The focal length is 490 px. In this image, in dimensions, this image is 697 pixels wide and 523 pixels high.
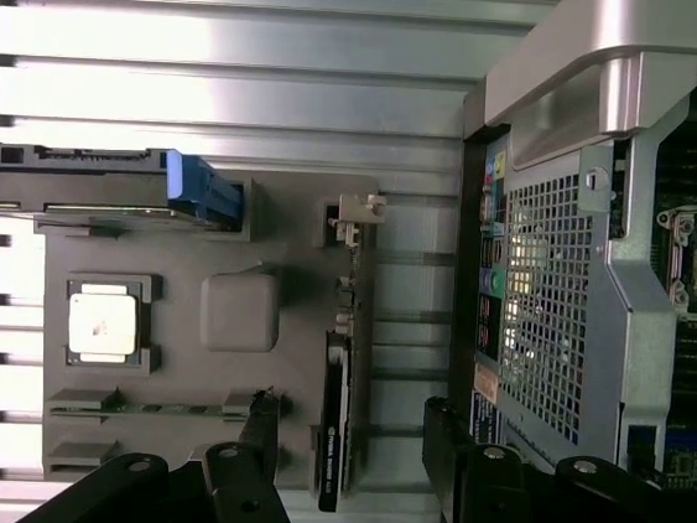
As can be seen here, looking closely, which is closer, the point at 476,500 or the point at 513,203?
the point at 476,500

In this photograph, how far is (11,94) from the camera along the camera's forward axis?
1.037ft

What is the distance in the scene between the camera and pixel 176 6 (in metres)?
0.32

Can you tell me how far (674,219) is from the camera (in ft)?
1.06

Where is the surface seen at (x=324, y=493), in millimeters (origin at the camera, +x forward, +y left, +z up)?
(257, 13, -123)

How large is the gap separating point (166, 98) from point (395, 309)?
210mm

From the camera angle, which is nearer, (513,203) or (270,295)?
(270,295)

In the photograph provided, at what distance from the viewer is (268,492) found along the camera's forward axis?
8.5 centimetres

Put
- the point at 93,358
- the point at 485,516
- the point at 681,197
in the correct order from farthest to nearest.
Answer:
the point at 681,197, the point at 93,358, the point at 485,516

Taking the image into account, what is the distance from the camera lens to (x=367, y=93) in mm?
328

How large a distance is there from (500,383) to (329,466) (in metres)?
0.11

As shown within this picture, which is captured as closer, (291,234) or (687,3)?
(687,3)

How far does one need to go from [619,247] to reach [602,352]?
0.130 feet

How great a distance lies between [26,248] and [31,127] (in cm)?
8.2

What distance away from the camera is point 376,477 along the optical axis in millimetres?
336

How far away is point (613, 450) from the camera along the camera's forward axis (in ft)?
0.57

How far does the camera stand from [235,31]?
32.3 cm

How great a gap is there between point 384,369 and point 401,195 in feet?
0.39

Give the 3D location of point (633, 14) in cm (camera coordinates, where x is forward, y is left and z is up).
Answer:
(16.8, -9.7, 8.4)

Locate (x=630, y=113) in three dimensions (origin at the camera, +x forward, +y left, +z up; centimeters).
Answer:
(17.3, -9.9, 5.2)

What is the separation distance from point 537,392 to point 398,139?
0.18m

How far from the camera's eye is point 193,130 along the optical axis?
32.3cm

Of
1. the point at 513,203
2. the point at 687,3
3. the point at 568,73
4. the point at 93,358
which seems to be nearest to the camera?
the point at 687,3
